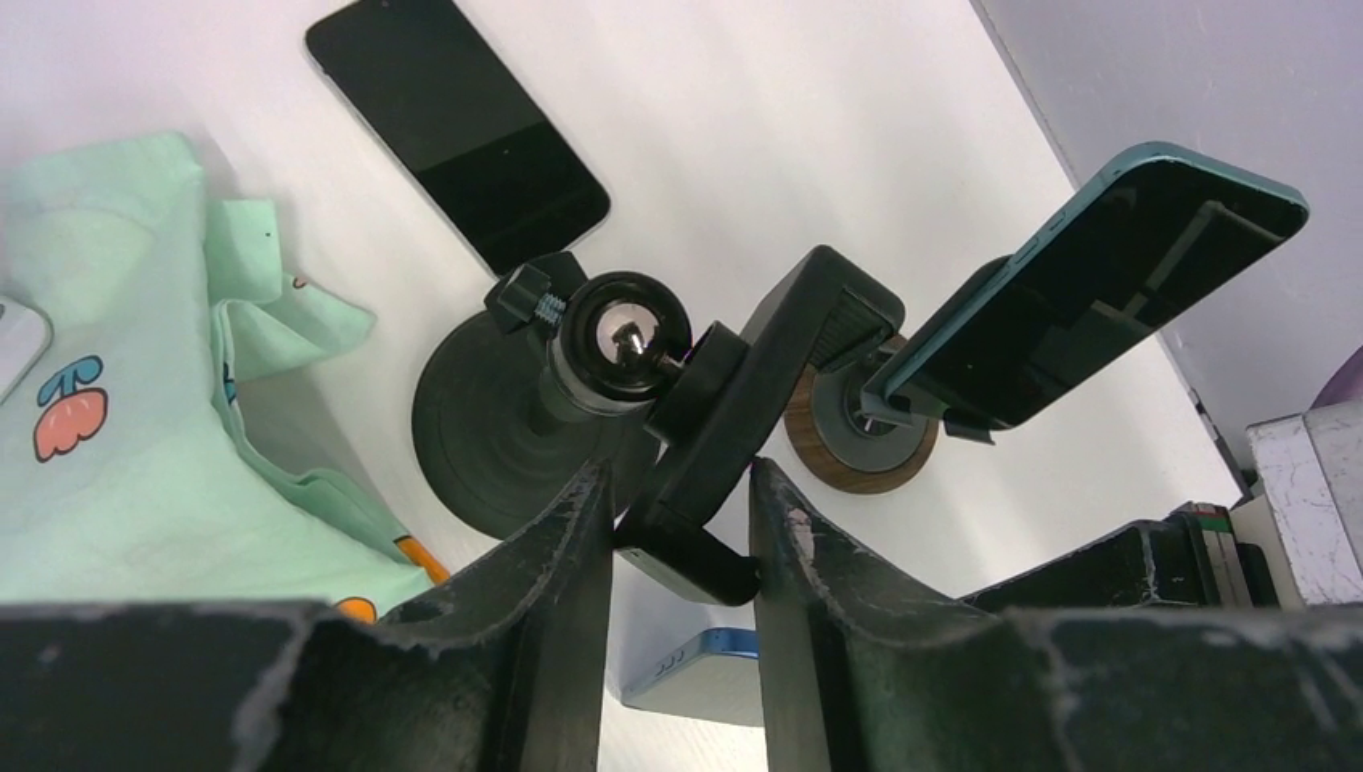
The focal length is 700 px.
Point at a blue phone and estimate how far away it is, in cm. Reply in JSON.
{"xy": [1175, 217], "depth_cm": 21.4}
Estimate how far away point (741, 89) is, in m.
0.382
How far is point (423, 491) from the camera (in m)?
0.306
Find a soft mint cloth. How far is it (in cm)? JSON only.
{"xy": [153, 513], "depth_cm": 22.8}
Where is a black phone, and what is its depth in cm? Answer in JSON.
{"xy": [409, 63], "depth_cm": 32.1}
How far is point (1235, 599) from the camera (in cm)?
16.0
